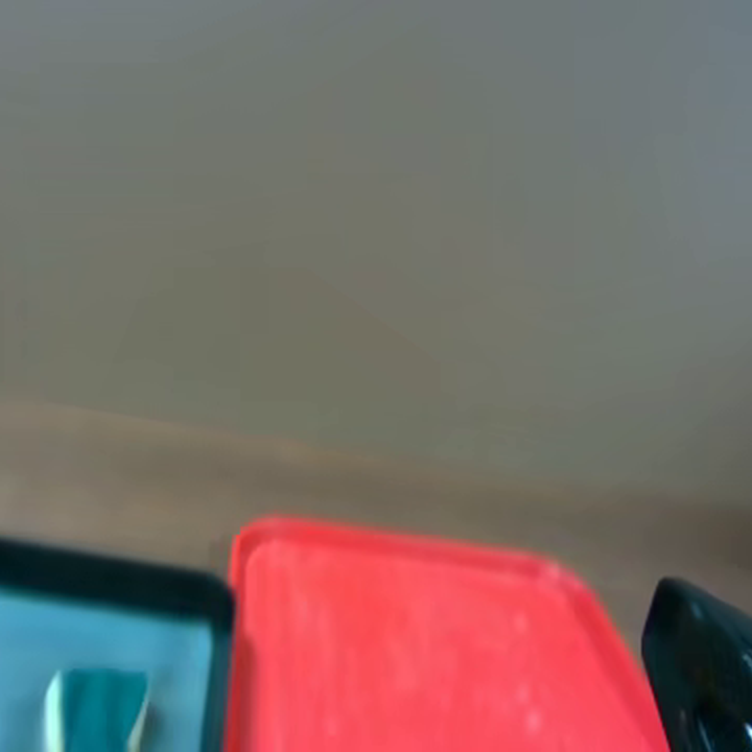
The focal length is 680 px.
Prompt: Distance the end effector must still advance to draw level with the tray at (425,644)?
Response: 10.8 inches.

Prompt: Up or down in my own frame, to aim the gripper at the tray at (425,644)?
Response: Down.

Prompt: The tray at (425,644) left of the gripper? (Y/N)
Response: N.

